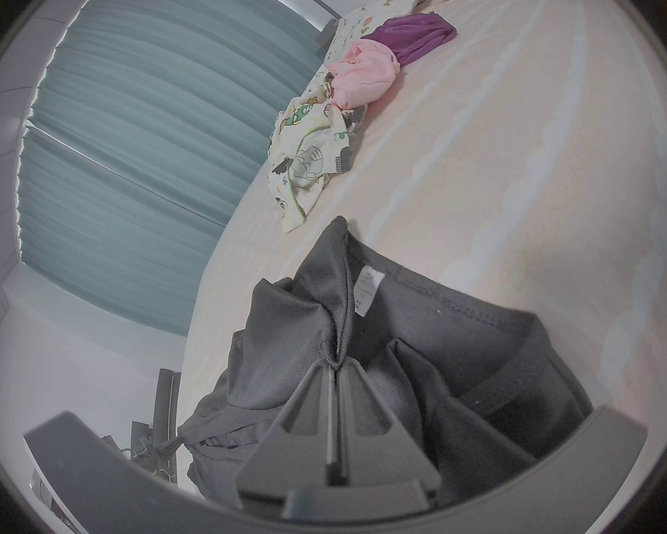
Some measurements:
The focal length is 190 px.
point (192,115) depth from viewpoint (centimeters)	89
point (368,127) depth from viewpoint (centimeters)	22
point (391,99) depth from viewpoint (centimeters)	21
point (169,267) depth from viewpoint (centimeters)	146
